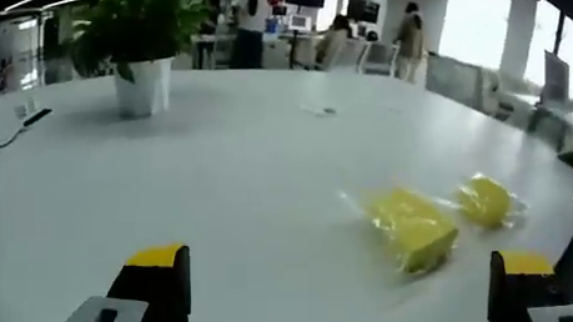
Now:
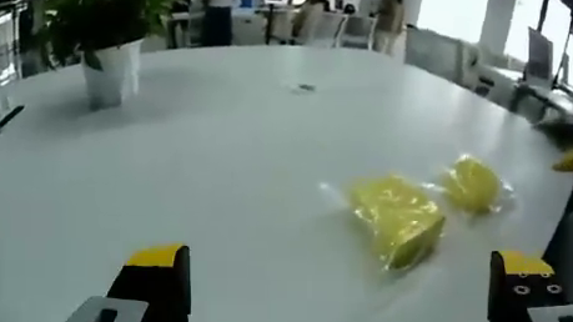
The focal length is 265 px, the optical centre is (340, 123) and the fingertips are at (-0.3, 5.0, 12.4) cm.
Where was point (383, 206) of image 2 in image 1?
[398, 214]
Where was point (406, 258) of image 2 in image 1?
[418, 266]
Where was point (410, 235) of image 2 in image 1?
[422, 243]
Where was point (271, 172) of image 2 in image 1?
[292, 184]
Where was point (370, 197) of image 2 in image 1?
[387, 208]
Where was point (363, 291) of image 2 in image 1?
[376, 294]
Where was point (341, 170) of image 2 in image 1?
[358, 185]
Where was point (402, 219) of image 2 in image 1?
[415, 227]
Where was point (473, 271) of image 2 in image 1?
[480, 278]
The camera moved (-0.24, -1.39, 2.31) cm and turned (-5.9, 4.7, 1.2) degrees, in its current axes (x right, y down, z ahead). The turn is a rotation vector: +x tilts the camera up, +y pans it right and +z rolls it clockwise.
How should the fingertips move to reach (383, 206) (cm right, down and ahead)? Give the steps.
In image 1: (398, 214)
Lens distortion: too large to triangulate
Estimated depth ≈ 25.6 cm
Right of the camera ≈ 4.4 cm
Down from the camera ≈ 8.3 cm
From the fingertips = (right, down, depth) - fingertips = (4.4, 8.3, 25.6) - (-0.3, 5.0, 12.4) = (4.7, 3.3, 13.2) cm
Is that point where the fingertips would close? no
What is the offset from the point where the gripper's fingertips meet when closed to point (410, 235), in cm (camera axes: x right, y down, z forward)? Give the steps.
In image 1: (422, 243)
Lens distortion: too large to triangulate
Estimated depth ≈ 22.5 cm
Right of the camera ≈ 6.5 cm
Down from the camera ≈ 10.4 cm
From the fingertips = (right, down, depth) - fingertips = (6.5, 10.4, 22.5) - (-0.3, 5.0, 12.4) = (6.8, 5.4, 10.1) cm
Is that point where the fingertips would close? no
